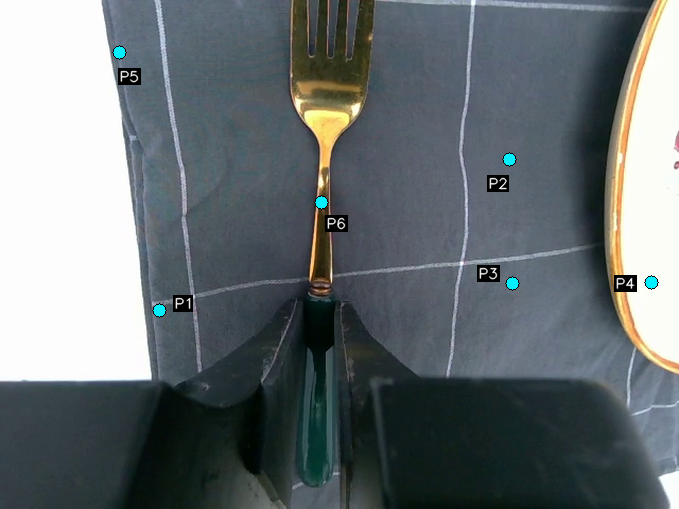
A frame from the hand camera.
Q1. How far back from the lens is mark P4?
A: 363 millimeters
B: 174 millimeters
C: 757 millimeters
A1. B

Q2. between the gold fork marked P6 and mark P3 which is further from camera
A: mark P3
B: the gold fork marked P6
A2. A

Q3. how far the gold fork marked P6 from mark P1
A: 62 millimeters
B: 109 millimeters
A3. A

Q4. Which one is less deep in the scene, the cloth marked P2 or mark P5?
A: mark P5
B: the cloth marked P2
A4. A

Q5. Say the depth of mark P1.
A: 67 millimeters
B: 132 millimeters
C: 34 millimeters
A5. B

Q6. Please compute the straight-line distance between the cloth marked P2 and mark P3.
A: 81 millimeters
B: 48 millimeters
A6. B

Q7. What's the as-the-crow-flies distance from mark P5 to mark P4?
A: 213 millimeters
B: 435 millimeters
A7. A

